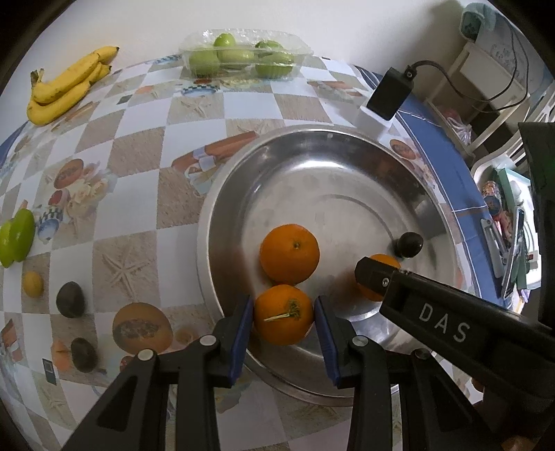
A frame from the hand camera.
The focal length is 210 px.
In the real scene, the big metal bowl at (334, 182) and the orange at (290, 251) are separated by 4.1 inches, point to point.
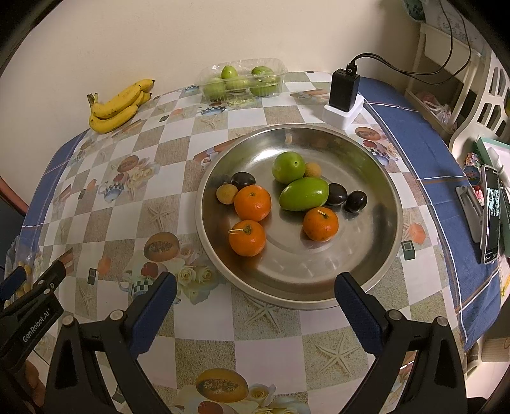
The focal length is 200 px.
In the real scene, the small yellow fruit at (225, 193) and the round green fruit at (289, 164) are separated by 3.1 inches, point to point.
